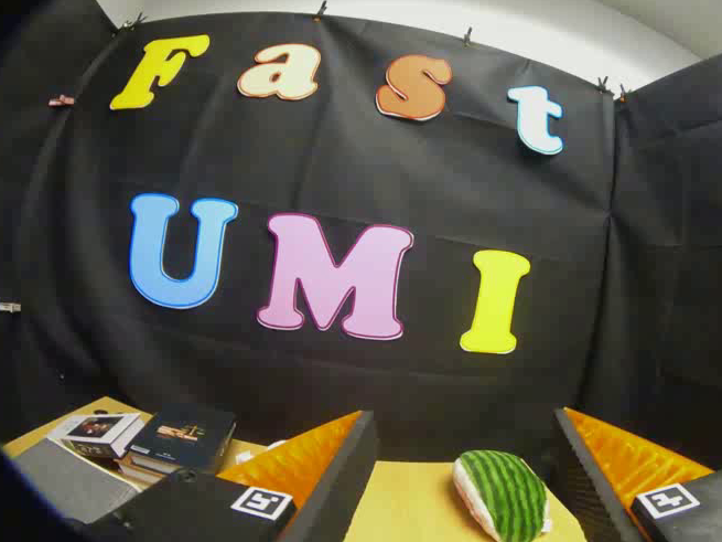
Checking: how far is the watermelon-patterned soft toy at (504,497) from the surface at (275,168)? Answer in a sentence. The segment joining the watermelon-patterned soft toy at (504,497) and the surface at (275,168) has a length of 96.0 centimeters.
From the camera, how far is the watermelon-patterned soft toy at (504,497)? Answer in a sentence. In this image, the depth of the watermelon-patterned soft toy at (504,497) is roughly 42.4 centimeters.
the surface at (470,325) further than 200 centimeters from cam no
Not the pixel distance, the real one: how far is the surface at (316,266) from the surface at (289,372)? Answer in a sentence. A string stretched from the surface at (316,266) to the surface at (289,372) would measure 31.4 centimeters.
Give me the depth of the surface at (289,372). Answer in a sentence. The camera is separated from the surface at (289,372) by 88.7 centimeters.
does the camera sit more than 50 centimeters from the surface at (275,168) yes
